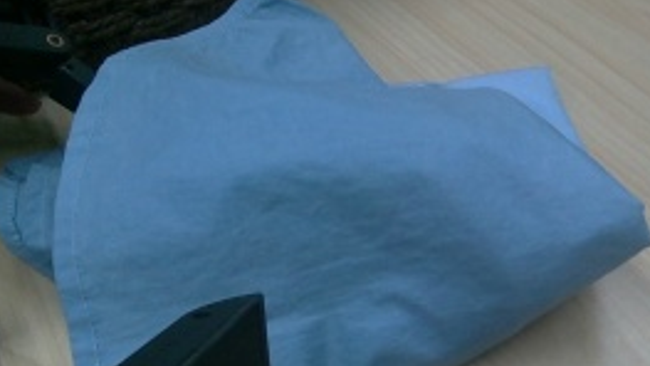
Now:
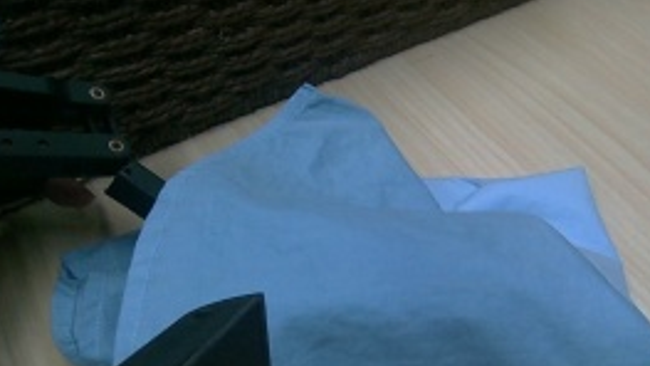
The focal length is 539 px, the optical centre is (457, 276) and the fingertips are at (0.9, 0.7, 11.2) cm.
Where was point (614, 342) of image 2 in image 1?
[573, 191]
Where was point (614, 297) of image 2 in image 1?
[573, 151]
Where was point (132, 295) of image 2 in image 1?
[71, 165]
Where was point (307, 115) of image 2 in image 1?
[260, 13]
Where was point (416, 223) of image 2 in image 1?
[373, 95]
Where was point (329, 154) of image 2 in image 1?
[285, 52]
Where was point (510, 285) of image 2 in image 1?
[467, 140]
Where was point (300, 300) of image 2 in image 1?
[249, 159]
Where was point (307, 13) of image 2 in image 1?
out of view
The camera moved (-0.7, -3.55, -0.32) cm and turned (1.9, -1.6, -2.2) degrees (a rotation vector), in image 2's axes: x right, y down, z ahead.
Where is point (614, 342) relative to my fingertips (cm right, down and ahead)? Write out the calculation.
Same point in image 1: (573, 191)
Lens distortion: small
Without the rotation = (573, 191) rotated by (-1.9, 1.6, 2.2) degrees = (591, 214)
Shift in y = 214 - 342 = -128 px
Pixels from centre = 214 - 276 = -62 px
Depth = (focal length * move down - pixels from centre * move ahead) / shift = (539 * (-3.55) - (-62) * (-0.32)) / (-128) = (-1913.45 - 19.84) / (-128) = -1933.29 / (-128) = 15.1 cm
Right of the camera = (x - centre x) * depth / focal length = (614 - 457) * 15.1 / 539 = 4.4 cm
Down from the camera = (y - centre y) * depth / focal length = (342 - 276) * 15.1 / 539 = 1.8 cm
Offset = (right, down, depth) - fingertips = (4.4, 1.8, 15.1) - (0.9, 0.7, 11.2) = (3.5, 1.1, 3.9) cm
Is that point where the fingertips would close? no
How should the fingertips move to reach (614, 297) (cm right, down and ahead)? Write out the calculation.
Same point in image 1: (573, 151)
Lens distortion: small
Without the rotation = (573, 151) rotated by (-1.9, 1.6, 2.2) degrees = (592, 174)
Shift in y = 174 - 297 = -123 px
Pixels from centre = 174 - 276 = -102 px
Depth = (focal length * move down - pixels from centre * move ahead) / shift = (539 * (-3.55) - (-102) * (-0.32)) / (-123) = (-1913.45 - 32.64) / (-123) = -1946.09 / (-123) = 15.8 cm
Right of the camera = (x - centre x) * depth / focal length = (614 - 457) * 15.8 / 539 = 4.6 cm
Down from the camera = (y - centre y) * depth / focal length = (297 - 276) * 15.8 / 539 = 0.6 cm
Offset = (right, down, depth) - fingertips = (4.6, 0.6, 15.8) - (0.9, 0.7, 11.2) = (3.7, -0.1, 4.6) cm
Is that point where the fingertips would close? no
